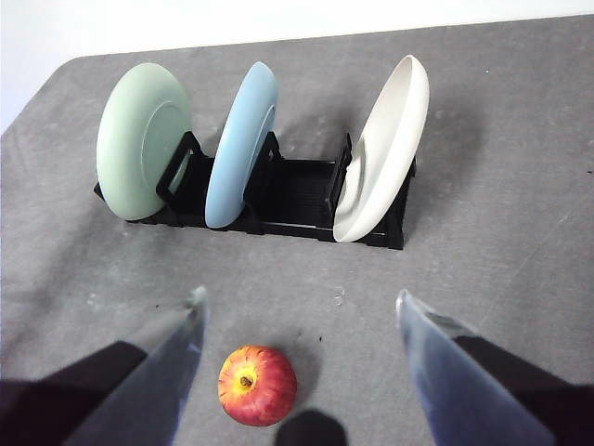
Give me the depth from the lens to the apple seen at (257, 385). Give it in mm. Its depth is about 372 millimetres.
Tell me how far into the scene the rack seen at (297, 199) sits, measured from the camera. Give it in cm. Around 55 centimetres.
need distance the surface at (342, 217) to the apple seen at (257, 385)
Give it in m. Best guess: 0.21 metres.
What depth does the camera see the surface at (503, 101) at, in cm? Maybe 55 centimetres.
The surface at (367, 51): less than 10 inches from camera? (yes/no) no
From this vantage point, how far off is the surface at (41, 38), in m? Roughly 0.91 metres from the viewpoint.
